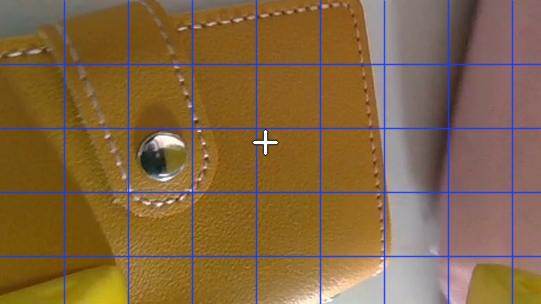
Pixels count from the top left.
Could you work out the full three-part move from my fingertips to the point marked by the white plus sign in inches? 0.3 inches to the left, 0.9 inches up and 0.7 inches forward in the gripper frame.
